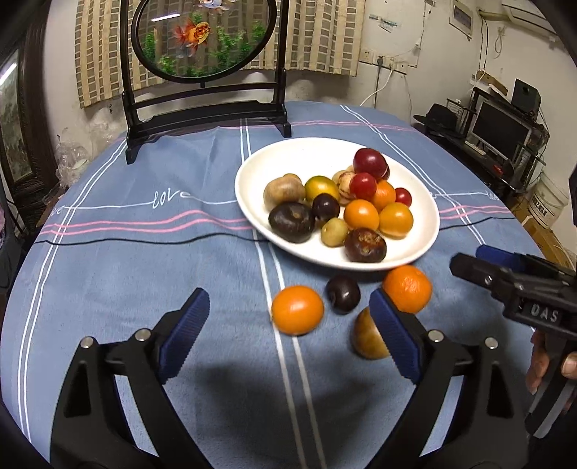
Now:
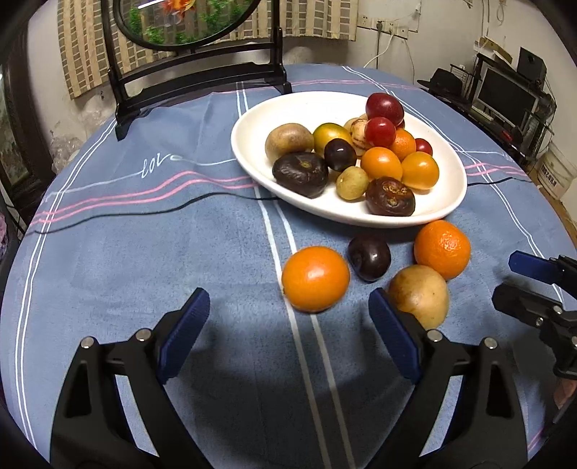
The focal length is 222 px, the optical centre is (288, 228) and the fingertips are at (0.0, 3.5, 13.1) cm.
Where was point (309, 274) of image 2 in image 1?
[292, 306]
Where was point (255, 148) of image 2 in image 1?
[254, 193]
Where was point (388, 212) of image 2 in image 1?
[361, 259]
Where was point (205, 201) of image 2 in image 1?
[211, 239]
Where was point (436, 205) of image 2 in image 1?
[405, 251]
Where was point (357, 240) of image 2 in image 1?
[334, 281]
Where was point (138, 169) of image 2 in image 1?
[149, 199]
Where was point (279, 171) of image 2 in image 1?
[273, 220]
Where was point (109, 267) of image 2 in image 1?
[123, 286]
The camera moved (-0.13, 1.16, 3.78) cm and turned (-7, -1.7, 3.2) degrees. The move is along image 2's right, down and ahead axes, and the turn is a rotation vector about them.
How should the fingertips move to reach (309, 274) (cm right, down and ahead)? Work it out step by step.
In image 1: (292, 306)
Lens distortion: small
Without the rotation = (292, 306) rotated by (7, 1.7, -3.2) degrees = (302, 276)
Disparity in x = 302 − 309 = -7 px, too small to triangulate
Depth ≈ 11.2 cm
Right of the camera = (x − centre x) × depth / focal length = (309 − 288) × 11.2 / 222 = 1.1 cm
Down from the camera = (y − centre y) × depth / focal length = (274 − 228) × 11.2 / 222 = 2.3 cm
Offset = (right, down, depth) − fingertips = (1.1, 2.3, 11.2) − (0.0, 3.5, 13.1) = (1.1, -1.2, -1.9) cm
Between the fingers? maybe
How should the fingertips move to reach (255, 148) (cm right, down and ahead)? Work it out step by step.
In image 1: (254, 193)
Lens distortion: too large to triangulate
Depth ≈ 21.4 cm
Right of the camera ≈ -3.3 cm
Down from the camera ≈ -8.1 cm
Offset = (right, down, depth) − fingertips = (-3.3, -8.1, 21.4) − (0.0, 3.5, 13.1) = (-3.3, -11.6, 8.3) cm
Between the fingers? no
